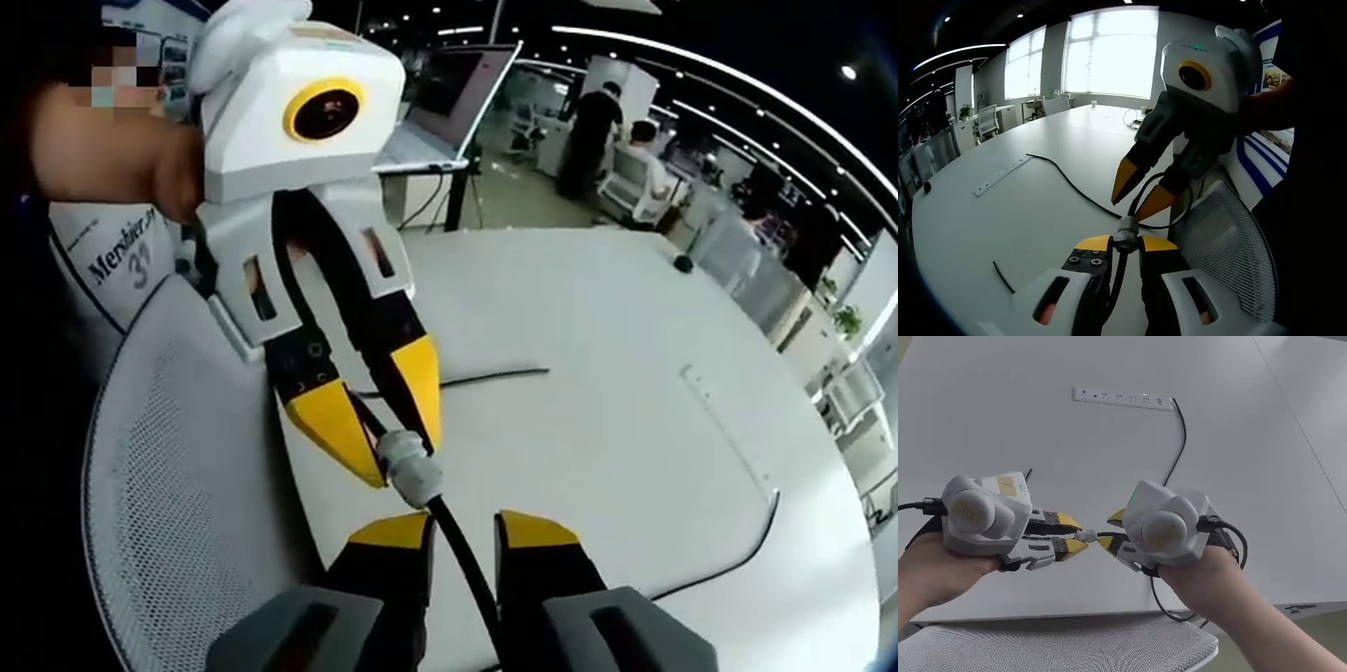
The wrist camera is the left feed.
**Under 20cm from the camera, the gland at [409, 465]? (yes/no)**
yes

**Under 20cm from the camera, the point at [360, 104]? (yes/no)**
yes

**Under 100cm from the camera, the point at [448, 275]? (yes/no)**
yes

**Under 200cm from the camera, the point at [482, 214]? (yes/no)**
no

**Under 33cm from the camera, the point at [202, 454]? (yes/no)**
yes

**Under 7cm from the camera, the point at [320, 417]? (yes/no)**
no

